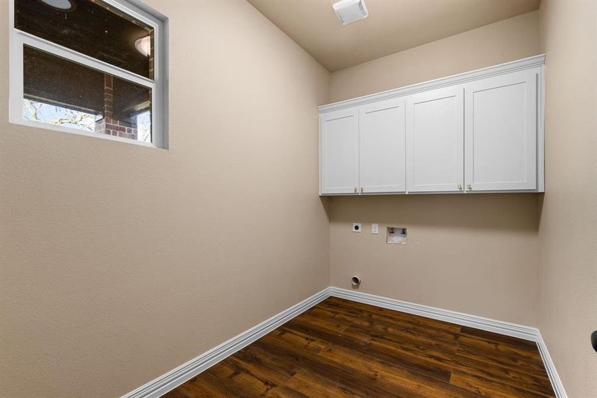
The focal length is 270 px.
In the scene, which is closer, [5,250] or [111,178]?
[5,250]

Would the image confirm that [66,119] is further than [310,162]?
No

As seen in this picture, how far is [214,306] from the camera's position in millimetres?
2143

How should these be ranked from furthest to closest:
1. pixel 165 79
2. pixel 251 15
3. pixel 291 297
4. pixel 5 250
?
pixel 291 297 > pixel 251 15 > pixel 165 79 > pixel 5 250

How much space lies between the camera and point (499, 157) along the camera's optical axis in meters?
2.39

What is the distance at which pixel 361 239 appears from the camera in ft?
11.2

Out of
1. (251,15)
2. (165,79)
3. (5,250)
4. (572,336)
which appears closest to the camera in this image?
(5,250)

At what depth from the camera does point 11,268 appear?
1.23 meters

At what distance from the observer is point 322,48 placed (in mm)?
3170

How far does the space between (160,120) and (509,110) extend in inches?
111

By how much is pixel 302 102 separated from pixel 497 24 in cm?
205

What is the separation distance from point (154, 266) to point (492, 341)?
113 inches

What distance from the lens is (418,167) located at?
2.78 meters

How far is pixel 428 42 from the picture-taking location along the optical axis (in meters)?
3.02

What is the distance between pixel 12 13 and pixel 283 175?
2.08 metres

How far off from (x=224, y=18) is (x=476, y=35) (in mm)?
2475

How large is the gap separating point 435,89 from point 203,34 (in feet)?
7.09

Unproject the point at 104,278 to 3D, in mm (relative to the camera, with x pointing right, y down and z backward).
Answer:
(-1082, 442, -1530)

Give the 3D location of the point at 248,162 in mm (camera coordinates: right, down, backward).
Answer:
(-447, -323, -2449)

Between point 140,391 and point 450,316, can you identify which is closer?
point 140,391

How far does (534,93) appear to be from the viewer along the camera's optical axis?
2264 millimetres

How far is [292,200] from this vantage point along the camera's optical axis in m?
3.00

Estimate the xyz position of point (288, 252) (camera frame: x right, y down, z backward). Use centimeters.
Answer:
(-10, 57, -295)
